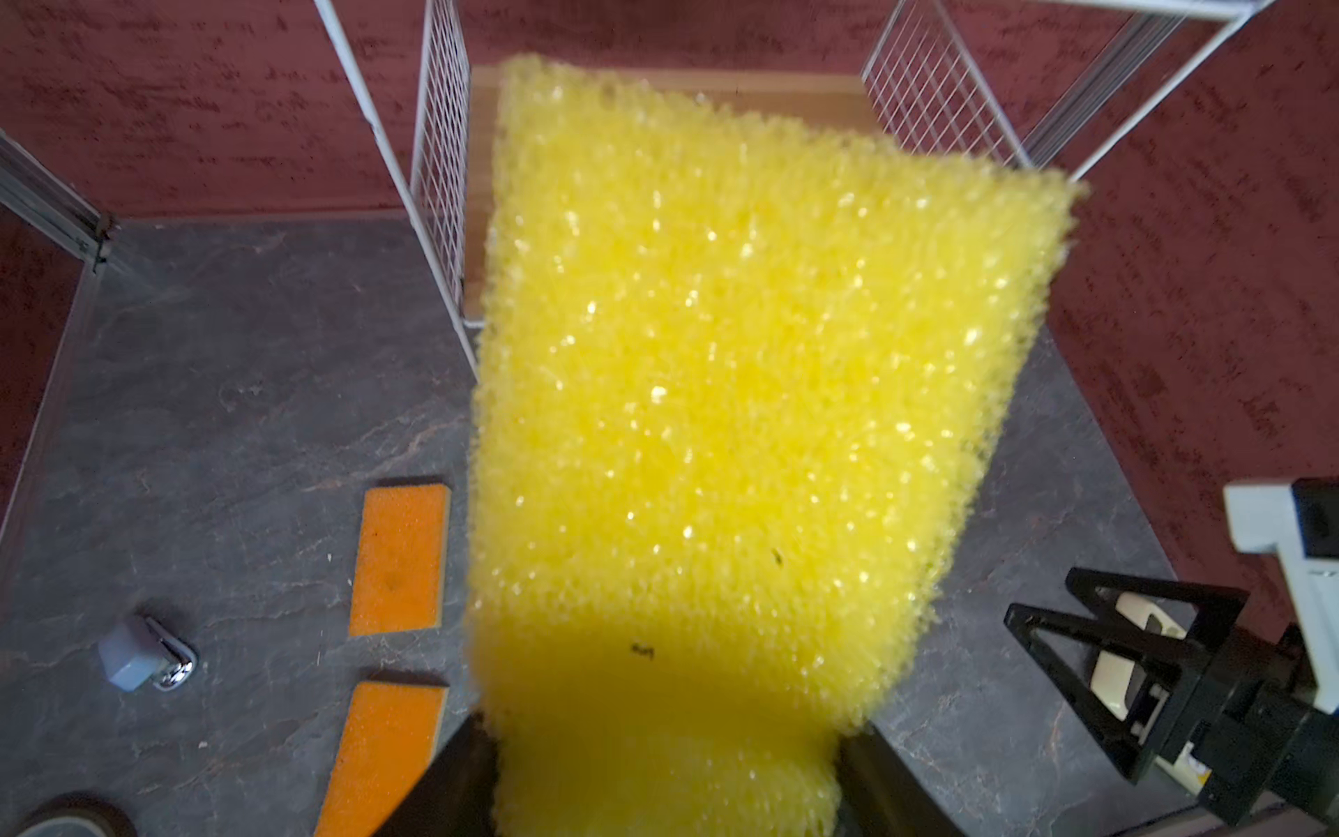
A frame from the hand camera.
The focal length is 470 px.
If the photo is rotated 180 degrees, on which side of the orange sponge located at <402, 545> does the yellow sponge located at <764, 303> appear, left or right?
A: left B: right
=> A: left
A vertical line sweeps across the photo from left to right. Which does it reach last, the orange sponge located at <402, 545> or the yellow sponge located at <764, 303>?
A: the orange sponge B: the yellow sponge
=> B: the yellow sponge
